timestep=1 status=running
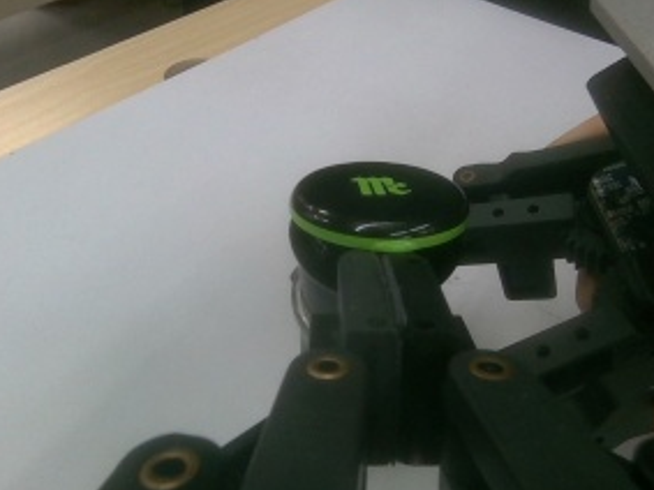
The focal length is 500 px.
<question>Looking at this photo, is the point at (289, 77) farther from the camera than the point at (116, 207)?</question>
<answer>yes</answer>
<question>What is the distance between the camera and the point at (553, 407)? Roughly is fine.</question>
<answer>Maybe 6 cm.</answer>
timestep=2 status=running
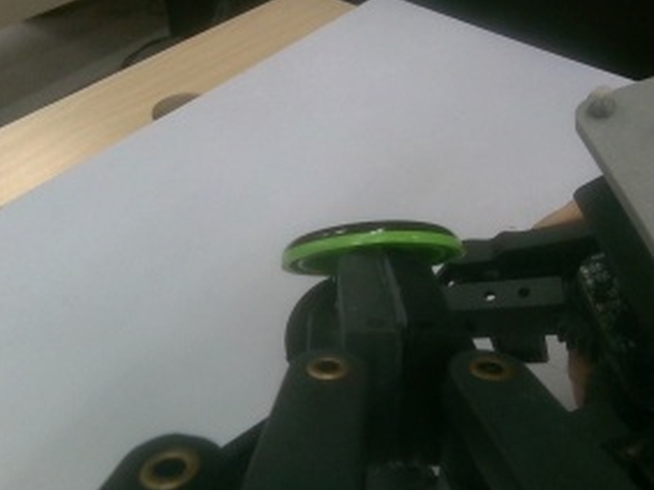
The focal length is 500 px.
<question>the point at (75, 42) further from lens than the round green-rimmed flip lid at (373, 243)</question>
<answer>yes</answer>
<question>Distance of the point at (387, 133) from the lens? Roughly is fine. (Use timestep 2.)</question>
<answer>The camera is 36 cm from the point at (387, 133).</answer>
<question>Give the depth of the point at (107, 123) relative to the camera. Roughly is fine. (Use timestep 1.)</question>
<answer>Approximately 32 cm.</answer>
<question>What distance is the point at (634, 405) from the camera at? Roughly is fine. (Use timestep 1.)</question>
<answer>Roughly 11 cm.</answer>
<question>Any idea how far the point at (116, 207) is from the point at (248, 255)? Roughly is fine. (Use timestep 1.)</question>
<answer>roughly 8 cm</answer>
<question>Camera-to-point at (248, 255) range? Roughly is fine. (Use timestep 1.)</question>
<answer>25 cm.</answer>
